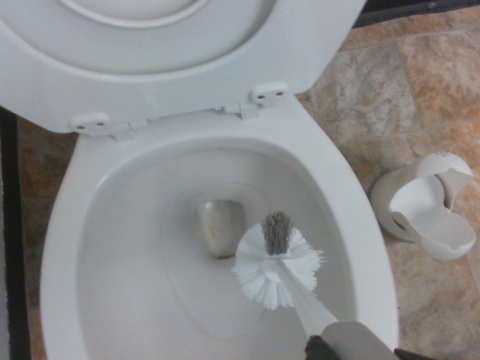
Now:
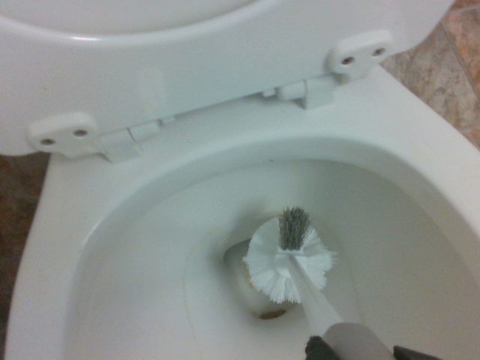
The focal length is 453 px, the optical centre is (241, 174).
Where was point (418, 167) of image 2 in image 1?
[307, 163]
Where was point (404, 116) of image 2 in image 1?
[304, 130]
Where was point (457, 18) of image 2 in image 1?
[412, 39]
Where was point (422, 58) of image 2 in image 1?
[377, 71]
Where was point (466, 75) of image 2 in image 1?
[411, 88]
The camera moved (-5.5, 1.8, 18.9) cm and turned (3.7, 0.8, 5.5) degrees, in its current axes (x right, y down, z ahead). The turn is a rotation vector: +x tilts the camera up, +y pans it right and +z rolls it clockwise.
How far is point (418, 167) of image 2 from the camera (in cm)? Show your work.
Match in image 1: (307, 163)
Lens distortion: small
Corrected for the turn = (307, 163) rotated by (-3.7, -0.8, -5.5) degrees = (301, 186)
Shift in x = 301 - 418 = -117 px
Pixels from centre = 301 - 241 = 60 px
Depth = (focal length * move right - pixels from centre * move ahead) / shift = (453 * (-5.5) - 60 * 18.9) / (-117) = (-2491.5 - 1134) / (-117) = -3625.5 / (-117) = 31.0 cm
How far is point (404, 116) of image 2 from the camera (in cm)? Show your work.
Match in image 1: (304, 130)
Lens distortion: small
Corrected for the turn = (304, 130) rotated by (-3.7, -0.8, -5.5) degrees = (294, 154)
Shift in x = 294 - 404 = -110 px
Pixels from centre = 294 - 241 = 53 px
Depth = (focal length * move right - pixels from centre * move ahead) / shift = (453 * (-5.5) - 53 * 18.9) / (-110) = (-2491.5 - 1001.7) / (-110) = -3493.2 / (-110) = 31.8 cm
